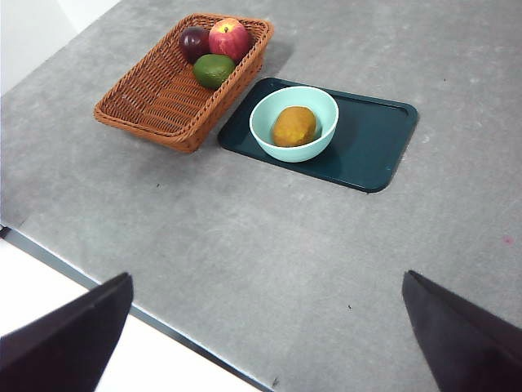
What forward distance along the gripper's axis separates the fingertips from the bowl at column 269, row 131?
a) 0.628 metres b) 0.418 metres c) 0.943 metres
b)
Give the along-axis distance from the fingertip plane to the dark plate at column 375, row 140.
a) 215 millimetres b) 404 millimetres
b)
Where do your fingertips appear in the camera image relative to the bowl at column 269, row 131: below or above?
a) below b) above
a)
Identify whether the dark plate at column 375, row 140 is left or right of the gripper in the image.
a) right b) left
a)
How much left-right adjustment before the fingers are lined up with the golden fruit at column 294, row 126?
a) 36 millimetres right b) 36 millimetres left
a)
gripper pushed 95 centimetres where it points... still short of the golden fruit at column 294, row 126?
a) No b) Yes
a)
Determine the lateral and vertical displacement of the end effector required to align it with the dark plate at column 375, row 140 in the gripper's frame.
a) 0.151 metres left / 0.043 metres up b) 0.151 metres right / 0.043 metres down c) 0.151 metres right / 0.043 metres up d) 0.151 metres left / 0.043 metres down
b)
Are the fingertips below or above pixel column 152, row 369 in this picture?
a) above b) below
a)
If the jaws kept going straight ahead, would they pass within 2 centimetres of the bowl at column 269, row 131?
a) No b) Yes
a)
